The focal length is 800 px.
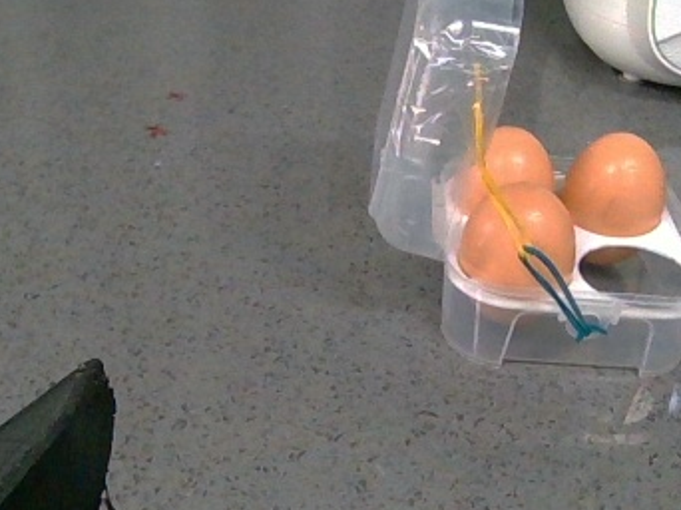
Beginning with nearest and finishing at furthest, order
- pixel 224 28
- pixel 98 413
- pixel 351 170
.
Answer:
pixel 98 413 → pixel 351 170 → pixel 224 28

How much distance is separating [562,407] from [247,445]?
110 millimetres

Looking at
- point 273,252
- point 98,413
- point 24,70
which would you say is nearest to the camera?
point 98,413

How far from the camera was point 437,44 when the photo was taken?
237 millimetres

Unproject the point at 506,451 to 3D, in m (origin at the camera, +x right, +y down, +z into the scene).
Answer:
(0.055, 0.064, 0.262)

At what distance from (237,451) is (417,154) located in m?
0.12

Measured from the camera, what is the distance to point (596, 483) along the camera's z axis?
252mm

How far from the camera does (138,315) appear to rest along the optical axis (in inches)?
12.44

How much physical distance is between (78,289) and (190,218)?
0.222ft

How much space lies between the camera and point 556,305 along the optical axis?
0.28 m

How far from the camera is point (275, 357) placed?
297mm

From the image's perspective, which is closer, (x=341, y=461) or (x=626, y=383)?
(x=341, y=461)

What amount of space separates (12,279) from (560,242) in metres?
0.22

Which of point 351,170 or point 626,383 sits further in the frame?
point 351,170

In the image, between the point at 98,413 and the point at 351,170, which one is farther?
the point at 351,170

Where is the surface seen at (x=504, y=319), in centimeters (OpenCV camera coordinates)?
(5.9, 2.3, 28.4)

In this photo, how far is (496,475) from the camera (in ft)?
0.83

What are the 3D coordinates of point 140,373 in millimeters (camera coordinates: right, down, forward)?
(-72, 42, 289)

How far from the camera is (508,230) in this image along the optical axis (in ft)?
0.91

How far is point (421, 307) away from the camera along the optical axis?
32.5 cm

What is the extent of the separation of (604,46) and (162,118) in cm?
29.3

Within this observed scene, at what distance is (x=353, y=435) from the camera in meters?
0.27

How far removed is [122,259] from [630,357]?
0.697 ft
